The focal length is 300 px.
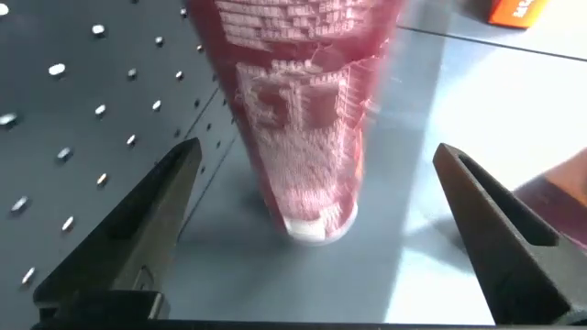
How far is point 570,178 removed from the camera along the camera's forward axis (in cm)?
13.1

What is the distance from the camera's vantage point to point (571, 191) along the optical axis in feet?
0.42

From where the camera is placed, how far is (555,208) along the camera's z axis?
137 mm
